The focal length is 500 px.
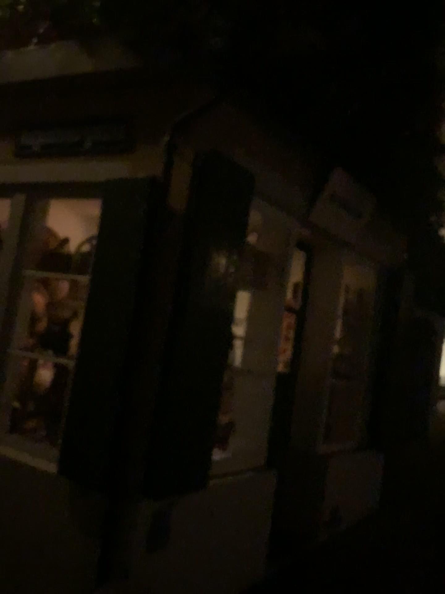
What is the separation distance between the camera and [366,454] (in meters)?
4.45

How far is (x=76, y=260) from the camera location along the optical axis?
300 cm

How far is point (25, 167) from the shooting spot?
10.1 feet

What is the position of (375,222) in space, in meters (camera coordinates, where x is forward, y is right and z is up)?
(4.31, 1.31, 0.58)

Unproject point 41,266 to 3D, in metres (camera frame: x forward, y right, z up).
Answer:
(3.02, -1.08, 0.14)

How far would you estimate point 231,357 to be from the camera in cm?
343

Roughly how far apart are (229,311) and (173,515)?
1.07m

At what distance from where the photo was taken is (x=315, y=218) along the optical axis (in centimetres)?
361

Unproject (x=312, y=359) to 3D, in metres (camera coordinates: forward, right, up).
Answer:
(4.09, 0.74, -0.56)

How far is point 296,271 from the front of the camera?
3.87 metres

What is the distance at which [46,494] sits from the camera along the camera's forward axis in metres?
2.61

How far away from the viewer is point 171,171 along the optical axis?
2.50 metres

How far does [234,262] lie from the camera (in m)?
2.68

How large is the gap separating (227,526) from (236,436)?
0.65m
